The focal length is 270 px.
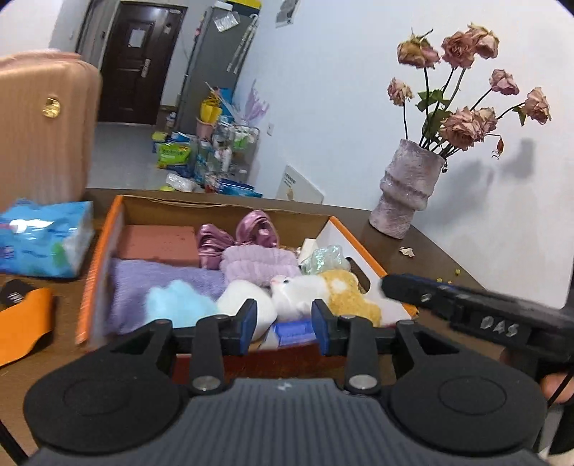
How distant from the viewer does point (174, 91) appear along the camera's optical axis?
352.9 cm

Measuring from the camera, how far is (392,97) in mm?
517

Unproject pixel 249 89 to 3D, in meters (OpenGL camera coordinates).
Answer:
(-0.319, 1.325, -2.096)

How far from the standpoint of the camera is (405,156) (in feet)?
1.805

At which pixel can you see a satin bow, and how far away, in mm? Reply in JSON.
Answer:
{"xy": [258, 224], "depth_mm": 337}

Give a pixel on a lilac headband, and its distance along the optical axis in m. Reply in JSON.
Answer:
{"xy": [258, 265], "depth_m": 0.302}

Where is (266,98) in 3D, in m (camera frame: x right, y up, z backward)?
(-0.150, 1.064, -1.815)

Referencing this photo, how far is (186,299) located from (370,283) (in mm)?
229

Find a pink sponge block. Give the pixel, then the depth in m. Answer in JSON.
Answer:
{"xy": [158, 243], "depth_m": 0.289}

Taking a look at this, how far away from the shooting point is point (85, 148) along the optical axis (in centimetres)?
30.2

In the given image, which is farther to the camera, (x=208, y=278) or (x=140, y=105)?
(x=140, y=105)

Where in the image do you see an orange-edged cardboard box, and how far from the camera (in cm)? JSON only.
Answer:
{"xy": [108, 229], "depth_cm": 22.6}

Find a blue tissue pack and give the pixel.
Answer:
[43,236]

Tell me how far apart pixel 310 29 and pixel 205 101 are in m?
1.310

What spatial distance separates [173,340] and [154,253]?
21.9cm

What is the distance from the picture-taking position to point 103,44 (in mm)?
2465

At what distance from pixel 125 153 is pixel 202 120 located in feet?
3.202

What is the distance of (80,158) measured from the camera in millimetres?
280

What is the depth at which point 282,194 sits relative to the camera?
1533 mm

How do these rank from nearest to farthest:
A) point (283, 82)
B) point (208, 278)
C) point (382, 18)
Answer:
point (208, 278)
point (382, 18)
point (283, 82)

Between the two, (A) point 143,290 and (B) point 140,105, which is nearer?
(A) point 143,290

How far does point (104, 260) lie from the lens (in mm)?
208

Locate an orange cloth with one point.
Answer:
[25,323]
